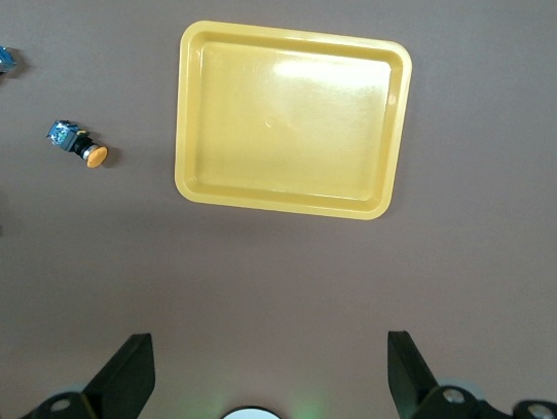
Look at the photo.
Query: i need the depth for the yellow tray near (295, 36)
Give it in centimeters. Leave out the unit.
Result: 56.6
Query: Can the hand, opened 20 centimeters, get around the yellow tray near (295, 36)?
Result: No
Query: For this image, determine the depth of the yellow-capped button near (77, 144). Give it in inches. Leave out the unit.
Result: 23.5
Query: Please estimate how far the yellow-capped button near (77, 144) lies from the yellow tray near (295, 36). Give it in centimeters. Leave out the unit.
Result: 36.4
